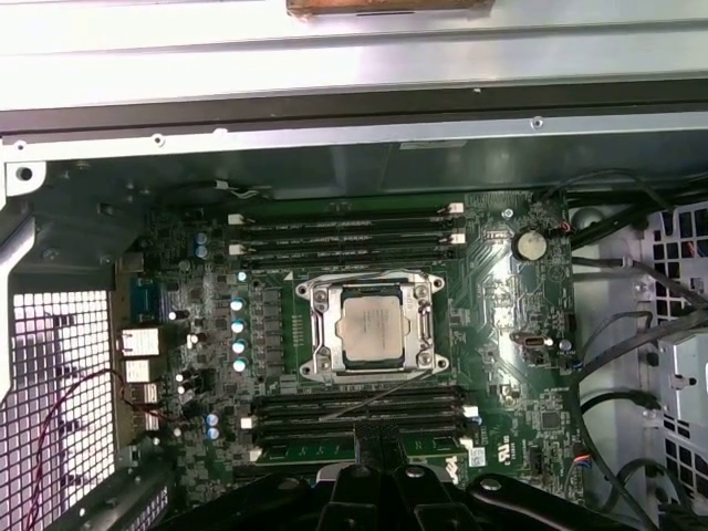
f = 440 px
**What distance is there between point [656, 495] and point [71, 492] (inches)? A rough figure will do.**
15

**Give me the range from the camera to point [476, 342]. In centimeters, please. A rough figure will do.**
31

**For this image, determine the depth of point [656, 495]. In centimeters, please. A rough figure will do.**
32

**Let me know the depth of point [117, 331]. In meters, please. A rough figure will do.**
0.27

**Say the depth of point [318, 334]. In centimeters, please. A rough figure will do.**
30

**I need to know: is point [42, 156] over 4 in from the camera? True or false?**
true

